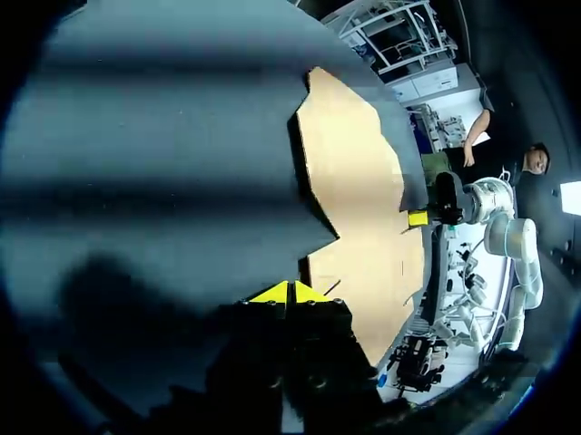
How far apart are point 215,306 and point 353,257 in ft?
0.425

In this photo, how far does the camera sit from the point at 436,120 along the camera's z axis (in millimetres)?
3125

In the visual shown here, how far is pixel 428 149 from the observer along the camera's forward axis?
332.2 centimetres

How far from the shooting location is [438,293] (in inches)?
39.39

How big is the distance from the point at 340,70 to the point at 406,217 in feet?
0.920

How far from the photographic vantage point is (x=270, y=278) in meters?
0.108

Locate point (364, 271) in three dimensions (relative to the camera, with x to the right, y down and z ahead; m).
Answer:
(0.075, 0.061, 0.183)

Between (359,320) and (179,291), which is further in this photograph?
(359,320)

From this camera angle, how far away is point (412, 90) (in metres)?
2.811

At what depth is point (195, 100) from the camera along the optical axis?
87 mm

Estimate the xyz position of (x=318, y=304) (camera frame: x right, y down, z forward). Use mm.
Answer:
(12, 44, 83)

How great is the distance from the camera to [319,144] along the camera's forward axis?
150 mm

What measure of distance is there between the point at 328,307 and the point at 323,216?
80 millimetres

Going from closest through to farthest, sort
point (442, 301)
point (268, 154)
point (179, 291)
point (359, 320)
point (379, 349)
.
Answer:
1. point (179, 291)
2. point (268, 154)
3. point (359, 320)
4. point (379, 349)
5. point (442, 301)

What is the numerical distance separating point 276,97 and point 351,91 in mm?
159

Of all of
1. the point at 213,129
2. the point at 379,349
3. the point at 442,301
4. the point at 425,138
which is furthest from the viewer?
the point at 425,138

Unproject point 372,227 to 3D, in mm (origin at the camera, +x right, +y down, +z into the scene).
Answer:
(92, 17, 205)

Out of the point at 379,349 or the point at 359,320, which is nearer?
the point at 359,320

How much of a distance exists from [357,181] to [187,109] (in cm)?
16.6

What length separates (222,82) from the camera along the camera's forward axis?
0.324ft

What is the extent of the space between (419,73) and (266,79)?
4.143 meters

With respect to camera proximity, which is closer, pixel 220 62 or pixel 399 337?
pixel 220 62

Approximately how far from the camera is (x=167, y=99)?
75 mm
